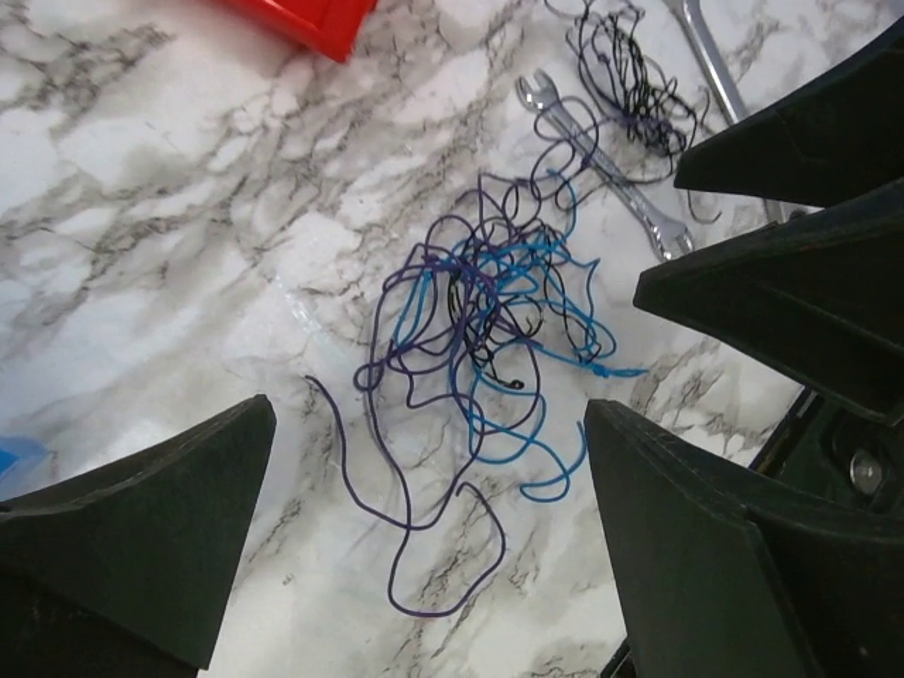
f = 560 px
Lateral shift needed to align the end effector with the red plastic bin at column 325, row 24? Roughly is fine.
Answer: 2 inches left, roughly.
Figure out whether the silver wrench at column 670, row 236 lies left or right of the hand.
Answer: Easy: right.
Along the gripper's pointing direction, how far is the fingertip plane from the red plastic bin? Roughly is fine.
Answer: Roughly 7 inches.
